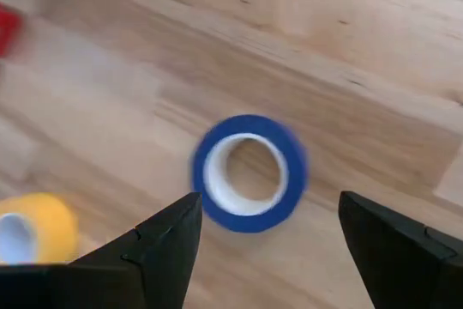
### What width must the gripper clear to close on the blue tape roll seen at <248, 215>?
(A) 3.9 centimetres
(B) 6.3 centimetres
B

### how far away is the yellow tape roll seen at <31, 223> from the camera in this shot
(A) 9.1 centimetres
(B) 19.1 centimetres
B

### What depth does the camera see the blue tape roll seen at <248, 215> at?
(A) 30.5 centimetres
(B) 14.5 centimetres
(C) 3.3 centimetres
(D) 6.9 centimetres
B

